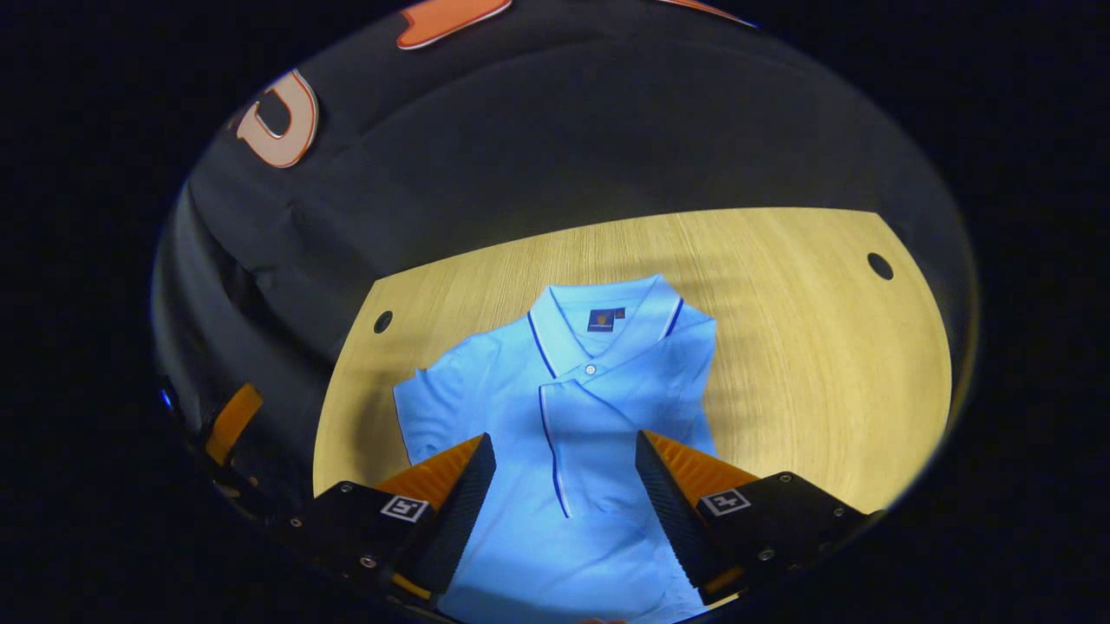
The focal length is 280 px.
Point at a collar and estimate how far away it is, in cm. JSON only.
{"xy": [649, 326], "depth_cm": 27.4}
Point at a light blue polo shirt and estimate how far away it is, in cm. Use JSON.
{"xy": [587, 373], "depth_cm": 27.1}
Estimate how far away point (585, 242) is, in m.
0.39
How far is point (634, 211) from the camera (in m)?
0.36
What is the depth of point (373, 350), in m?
0.43
